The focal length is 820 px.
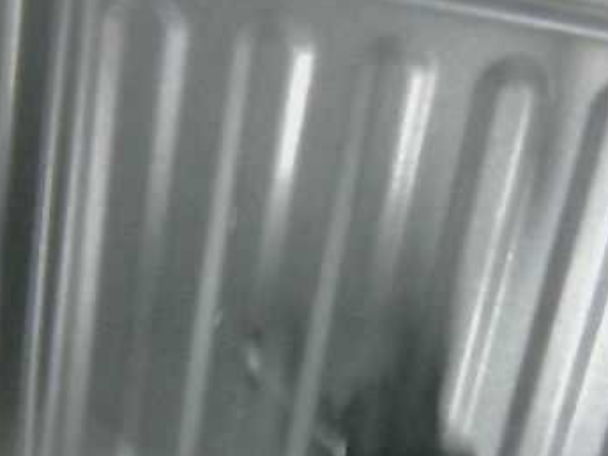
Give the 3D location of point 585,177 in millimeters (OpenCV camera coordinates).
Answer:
(49, -9, 141)

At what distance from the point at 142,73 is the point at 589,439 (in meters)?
0.106

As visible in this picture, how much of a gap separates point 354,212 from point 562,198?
3.7cm

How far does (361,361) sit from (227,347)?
0.96 inches

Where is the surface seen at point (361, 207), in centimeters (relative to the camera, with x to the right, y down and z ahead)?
(1.0, -0.3, 14.2)

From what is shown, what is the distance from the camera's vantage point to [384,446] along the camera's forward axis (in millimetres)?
154

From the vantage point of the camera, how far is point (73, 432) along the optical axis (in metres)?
0.151

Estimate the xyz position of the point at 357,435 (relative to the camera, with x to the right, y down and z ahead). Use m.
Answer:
(0.010, 0.039, 0.153)

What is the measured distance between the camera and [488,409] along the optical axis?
15.2 centimetres

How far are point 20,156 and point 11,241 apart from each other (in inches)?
0.57

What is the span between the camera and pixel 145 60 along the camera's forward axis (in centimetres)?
13.4

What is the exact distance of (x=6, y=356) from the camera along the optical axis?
0.477ft

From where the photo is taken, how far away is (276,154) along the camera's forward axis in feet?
0.456

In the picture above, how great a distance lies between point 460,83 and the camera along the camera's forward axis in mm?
136

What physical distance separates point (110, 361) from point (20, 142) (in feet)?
0.134

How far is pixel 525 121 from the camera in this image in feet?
0.454

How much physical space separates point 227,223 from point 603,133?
0.067 metres

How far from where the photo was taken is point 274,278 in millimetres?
145
